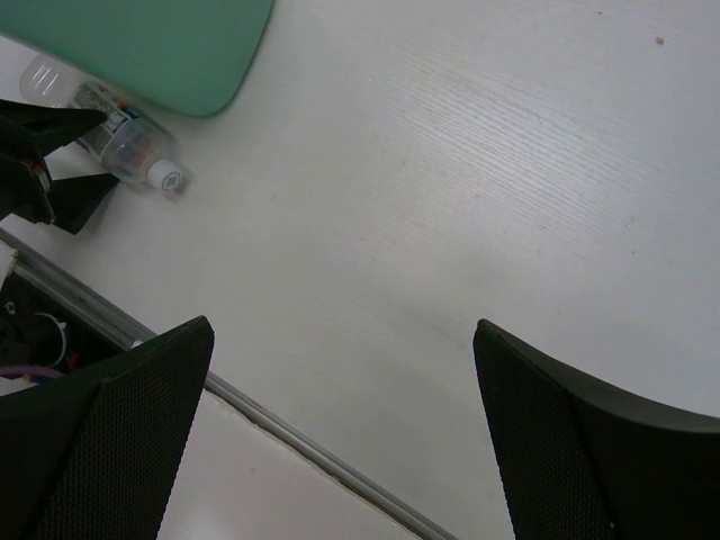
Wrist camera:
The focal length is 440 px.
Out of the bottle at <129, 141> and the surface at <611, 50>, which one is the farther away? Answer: In this photo, of the bottle at <129, 141> and the surface at <611, 50>, the more distant one is the bottle at <129, 141>.
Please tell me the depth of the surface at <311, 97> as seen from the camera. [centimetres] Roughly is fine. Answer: The depth of the surface at <311, 97> is 45 cm.
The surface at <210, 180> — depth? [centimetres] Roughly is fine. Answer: The camera sees the surface at <210, 180> at a depth of 48 cm.
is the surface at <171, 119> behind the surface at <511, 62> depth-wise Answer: Yes
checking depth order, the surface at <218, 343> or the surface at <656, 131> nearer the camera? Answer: In this photo, of the surface at <218, 343> and the surface at <656, 131>, the one closer to the camera is the surface at <656, 131>.
